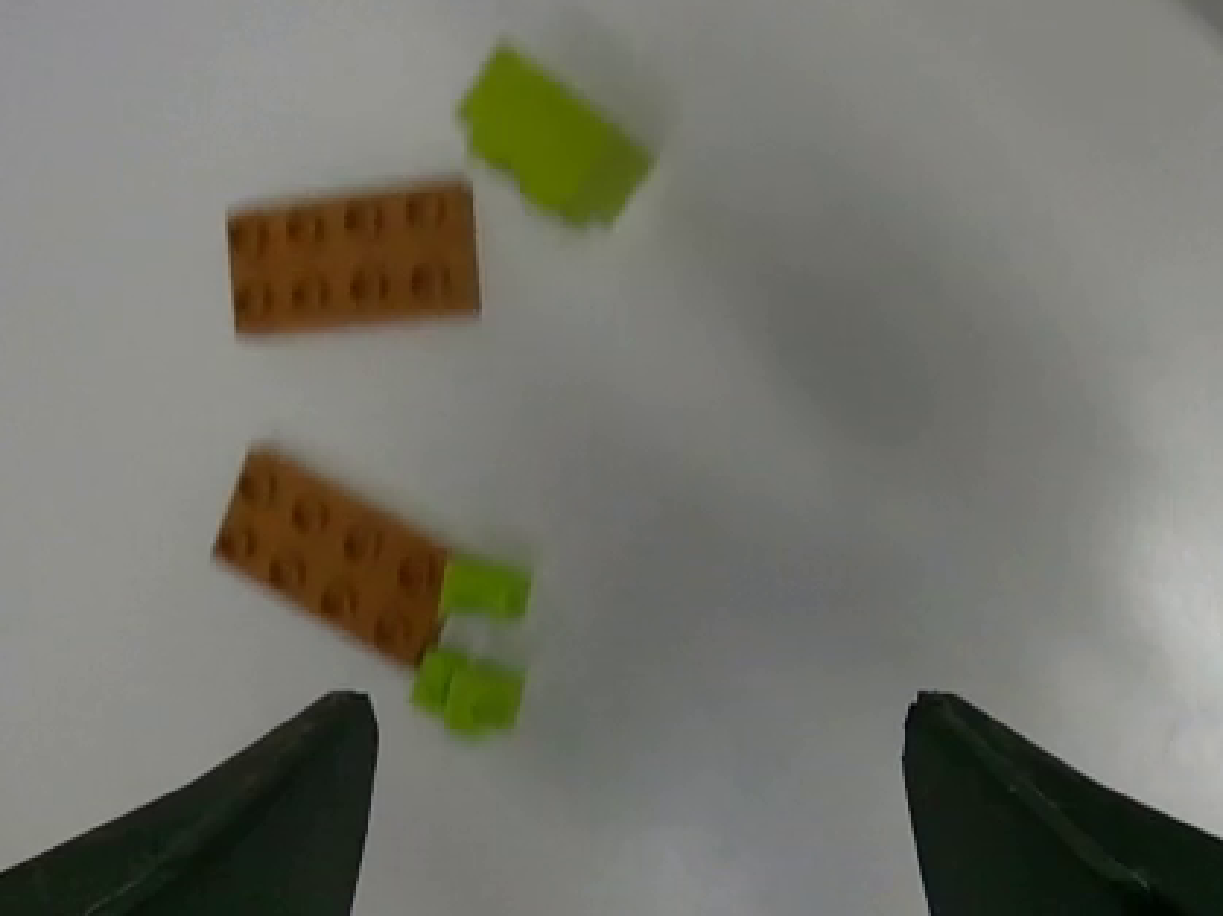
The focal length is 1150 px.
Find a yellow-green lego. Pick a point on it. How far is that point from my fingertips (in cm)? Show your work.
Where the fingertips would meet: at (635, 723), depth ≈ 14.9 cm
Yellow-green lego: at (573, 164), depth ≈ 23.5 cm
Ahead = object depth - fingertip depth = 23.5 - 14.9 = 8.6 cm
Right of the fingertips ≈ -1.4 cm
Down from the fingertips ≈ -10.2 cm
Total distance = √(ahead² + right² + down²) = √(8.6² + (-1.4)² + (-10.2)²) = 13.4 cm
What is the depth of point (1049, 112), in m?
0.24
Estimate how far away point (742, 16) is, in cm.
25.2
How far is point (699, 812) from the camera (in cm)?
27.1
